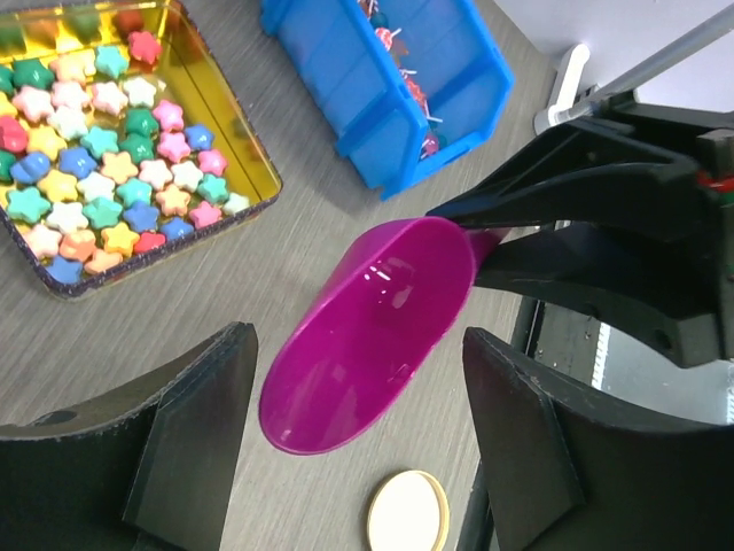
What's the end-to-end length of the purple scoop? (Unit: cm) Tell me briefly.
Roughly 11.1 centimeters.
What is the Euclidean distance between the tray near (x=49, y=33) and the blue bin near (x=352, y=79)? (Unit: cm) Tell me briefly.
They're about 22.1 centimeters apart.
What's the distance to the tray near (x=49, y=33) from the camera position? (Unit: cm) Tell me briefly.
Around 30.7 centimeters.
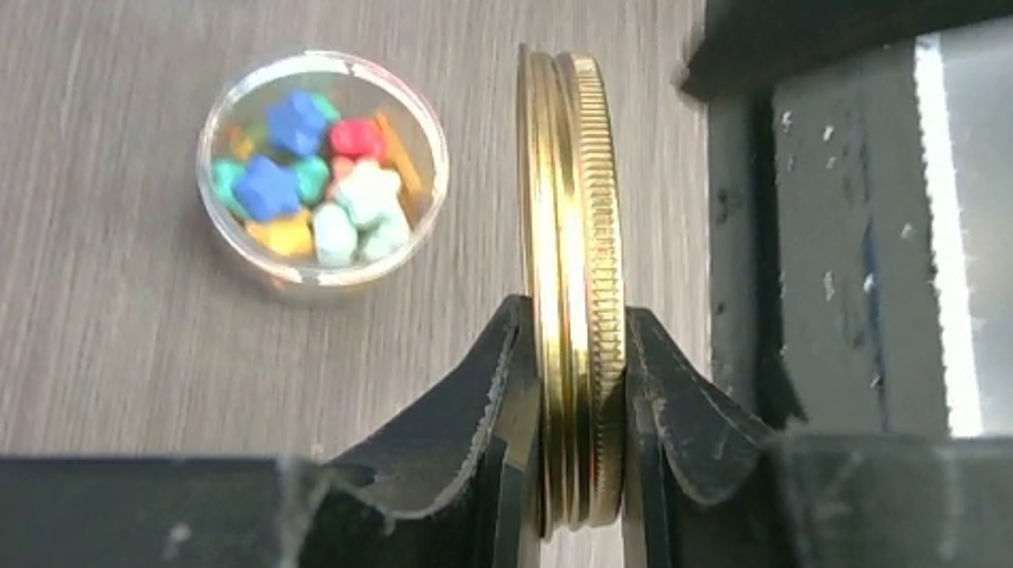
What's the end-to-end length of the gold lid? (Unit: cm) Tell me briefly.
Roughly 6.9 centimeters.
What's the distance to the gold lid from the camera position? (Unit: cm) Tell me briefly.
Around 11.2 centimeters.
